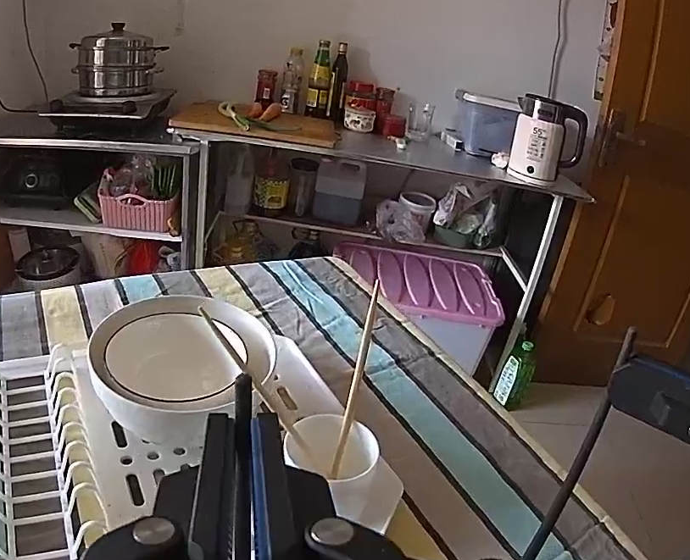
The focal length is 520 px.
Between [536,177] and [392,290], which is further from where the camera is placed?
[392,290]

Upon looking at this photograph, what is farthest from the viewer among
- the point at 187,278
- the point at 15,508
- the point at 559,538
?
the point at 187,278

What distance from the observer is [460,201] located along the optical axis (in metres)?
1.69

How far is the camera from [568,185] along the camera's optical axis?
1.41 m

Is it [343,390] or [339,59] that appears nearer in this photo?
[343,390]

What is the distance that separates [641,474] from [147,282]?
1.66 meters

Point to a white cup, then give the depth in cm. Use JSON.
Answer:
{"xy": [341, 454], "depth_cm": 37.0}

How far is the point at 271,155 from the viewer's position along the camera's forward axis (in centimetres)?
163.0

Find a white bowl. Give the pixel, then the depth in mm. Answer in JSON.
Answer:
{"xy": [180, 369], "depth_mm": 415}

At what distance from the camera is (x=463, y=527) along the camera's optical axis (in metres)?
0.39

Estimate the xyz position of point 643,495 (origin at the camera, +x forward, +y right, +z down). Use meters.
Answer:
(1.393, 1.008, 0.669)

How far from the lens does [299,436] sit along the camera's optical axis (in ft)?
1.20

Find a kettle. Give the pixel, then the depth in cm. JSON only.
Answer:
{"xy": [545, 137], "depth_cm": 131.8}

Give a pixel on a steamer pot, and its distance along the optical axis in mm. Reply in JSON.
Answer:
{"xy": [116, 58], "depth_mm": 1285}

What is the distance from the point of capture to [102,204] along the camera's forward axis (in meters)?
1.34

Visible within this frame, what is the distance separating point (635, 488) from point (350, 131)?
146.1 cm

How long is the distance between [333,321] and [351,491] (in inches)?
12.22

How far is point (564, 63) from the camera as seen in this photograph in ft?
5.43

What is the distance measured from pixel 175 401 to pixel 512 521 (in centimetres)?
30.1

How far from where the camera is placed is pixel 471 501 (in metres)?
0.42

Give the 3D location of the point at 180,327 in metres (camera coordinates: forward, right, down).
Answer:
(0.443, -0.144, 0.042)

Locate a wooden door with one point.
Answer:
(685, 108)
